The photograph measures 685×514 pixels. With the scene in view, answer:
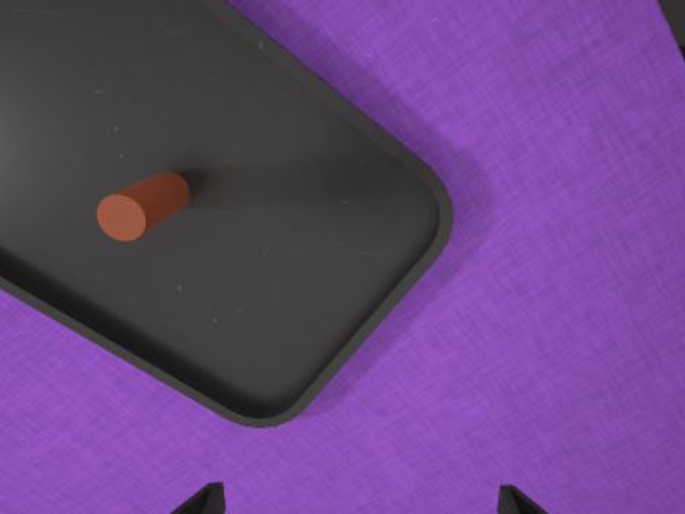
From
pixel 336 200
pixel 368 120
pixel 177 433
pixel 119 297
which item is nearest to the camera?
pixel 368 120

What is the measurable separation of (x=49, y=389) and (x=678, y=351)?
15.51 inches

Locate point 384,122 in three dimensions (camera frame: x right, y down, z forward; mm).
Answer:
(22, -69, 238)

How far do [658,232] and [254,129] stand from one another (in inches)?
8.97

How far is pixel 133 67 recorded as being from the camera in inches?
9.14

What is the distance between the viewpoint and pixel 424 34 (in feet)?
0.73

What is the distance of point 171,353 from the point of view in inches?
11.35

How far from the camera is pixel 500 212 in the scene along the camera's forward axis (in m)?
0.25

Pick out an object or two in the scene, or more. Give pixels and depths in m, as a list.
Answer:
- cylinder [141, 206]: 0.202 m
- tray [206, 112]: 0.238 m

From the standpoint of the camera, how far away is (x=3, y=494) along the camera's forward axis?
33.8 cm

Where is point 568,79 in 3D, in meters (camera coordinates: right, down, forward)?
(0.113, -0.089, 0.226)

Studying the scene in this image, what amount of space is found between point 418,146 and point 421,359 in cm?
12.9

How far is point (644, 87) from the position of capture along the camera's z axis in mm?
225

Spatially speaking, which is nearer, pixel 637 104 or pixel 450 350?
pixel 637 104

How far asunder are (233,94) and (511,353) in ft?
0.71

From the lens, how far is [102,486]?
33.2 cm

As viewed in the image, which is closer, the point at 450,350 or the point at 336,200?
the point at 336,200

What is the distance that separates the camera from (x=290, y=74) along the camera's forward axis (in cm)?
22.9
